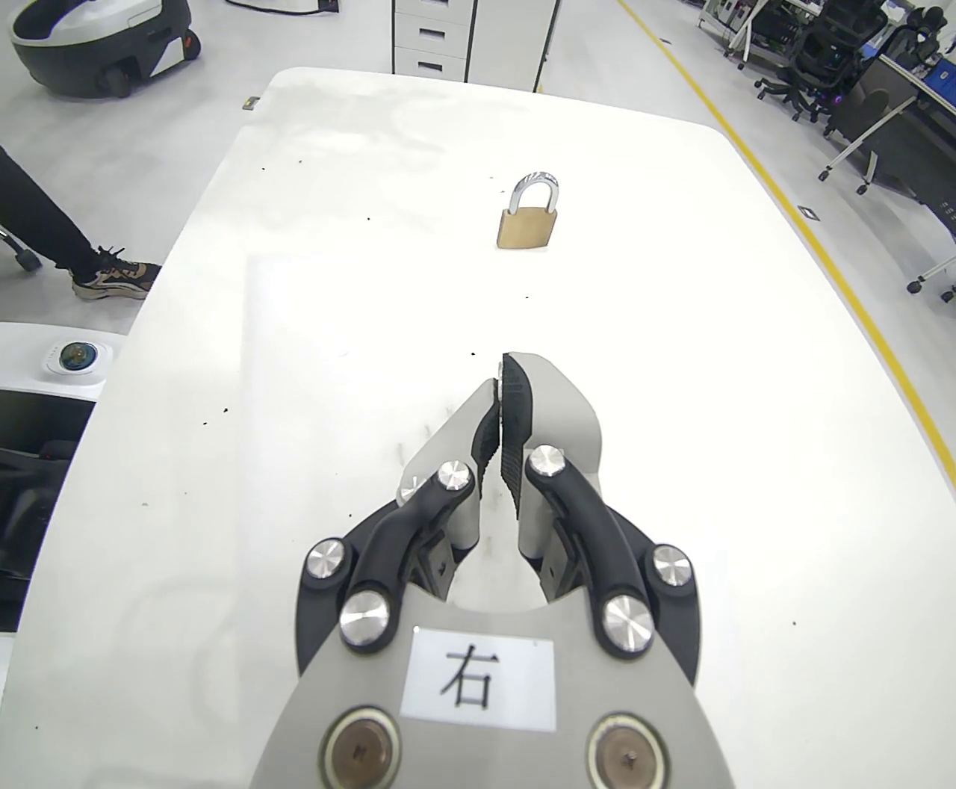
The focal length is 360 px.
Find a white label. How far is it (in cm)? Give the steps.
Pixel: (463, 678)
Edges: (407, 672), (554, 687)
Apparent span = √((554 - 407)² + (687 - 672)²) = 148 px
Physical span ≈ 2.1 cm
Depth = focal length · physical span / apparent span = 360 · 2.1 / 148 = 5.1 cm
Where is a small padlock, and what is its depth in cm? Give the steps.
Pixel: (526, 229)
Edges: (523, 248), (537, 171)
Apparent span = √((537 - 523)² + (248 - 171)²) = 78 px
Physical span ≈ 5.7 cm
Depth = focal length · physical span / apparent span = 360 · 5.7 / 78 = 26.3 cm
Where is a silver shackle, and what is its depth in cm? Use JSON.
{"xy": [529, 179], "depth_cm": 24.9}
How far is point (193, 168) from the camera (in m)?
1.270
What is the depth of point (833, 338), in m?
0.297
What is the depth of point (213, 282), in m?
0.237
